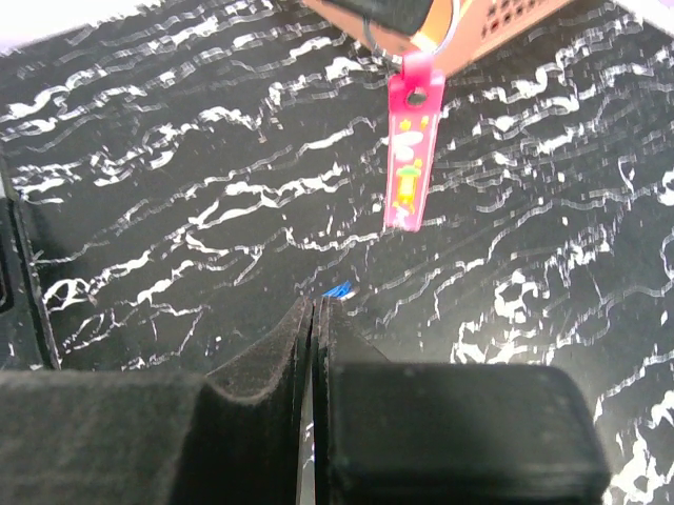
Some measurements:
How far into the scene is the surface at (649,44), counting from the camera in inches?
18.3
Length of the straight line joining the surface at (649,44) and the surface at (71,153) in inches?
25.2
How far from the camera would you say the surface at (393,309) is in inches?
12.7
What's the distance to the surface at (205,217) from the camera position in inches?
14.6
